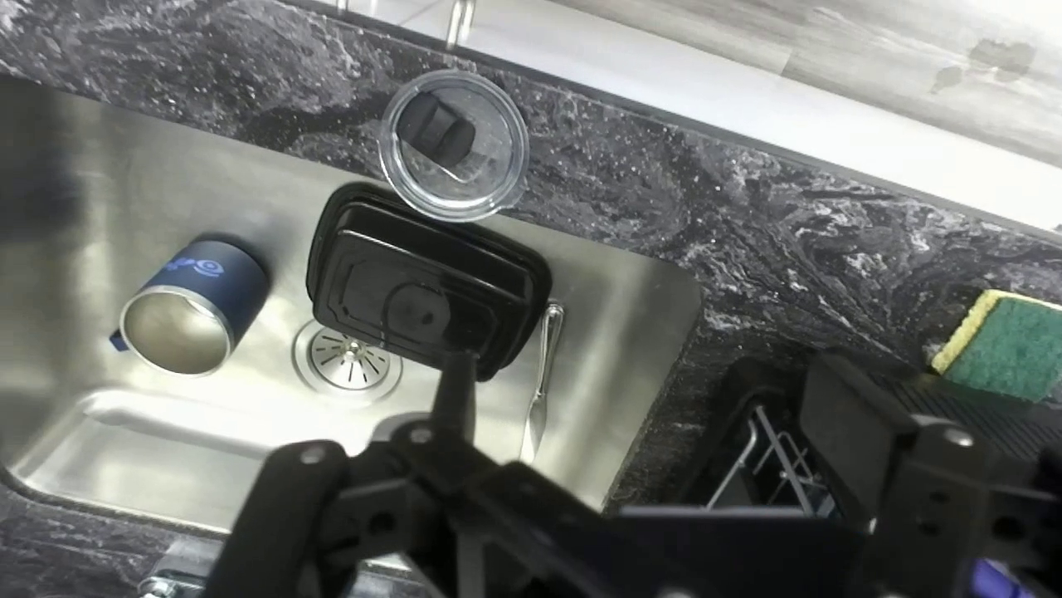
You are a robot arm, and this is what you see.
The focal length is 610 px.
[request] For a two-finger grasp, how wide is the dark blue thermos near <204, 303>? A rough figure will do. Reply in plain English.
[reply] Close to 87mm.
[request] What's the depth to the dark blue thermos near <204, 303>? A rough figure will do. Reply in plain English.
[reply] Close to 511mm.
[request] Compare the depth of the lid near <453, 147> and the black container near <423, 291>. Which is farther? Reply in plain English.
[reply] the black container
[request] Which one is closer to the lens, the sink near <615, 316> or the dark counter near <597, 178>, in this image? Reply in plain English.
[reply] The nearer one is the dark counter.
